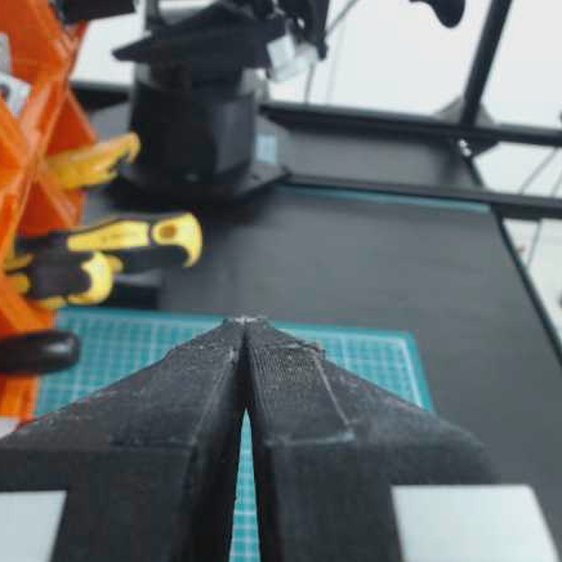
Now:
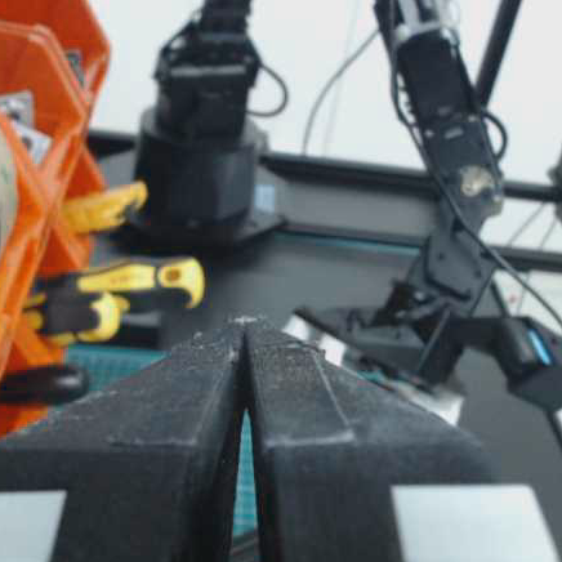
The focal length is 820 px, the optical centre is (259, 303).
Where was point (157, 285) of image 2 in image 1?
[152, 243]
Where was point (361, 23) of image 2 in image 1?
out of view
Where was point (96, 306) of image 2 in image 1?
[86, 266]
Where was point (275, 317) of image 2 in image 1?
[279, 274]
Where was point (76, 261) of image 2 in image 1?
[66, 219]
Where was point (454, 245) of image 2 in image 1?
[464, 194]
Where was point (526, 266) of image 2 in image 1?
[536, 214]
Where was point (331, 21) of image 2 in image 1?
out of view
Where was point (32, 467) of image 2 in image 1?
on the gripper
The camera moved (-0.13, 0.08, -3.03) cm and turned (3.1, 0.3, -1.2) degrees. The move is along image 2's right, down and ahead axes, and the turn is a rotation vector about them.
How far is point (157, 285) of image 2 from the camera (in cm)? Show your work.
Match in image 1: (152, 243)
Lens distortion: small
Without the rotation = (152, 243) rotated by (-3.1, -0.3, 1.2) degrees = (149, 285)
Shift in x = 149 - 157 = -8 px, too small to triangulate
Depth ≈ 44.0 cm
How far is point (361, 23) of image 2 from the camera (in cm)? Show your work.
Match in image 1: out of view, so can't triangulate
Depth ≈ 160.6 cm
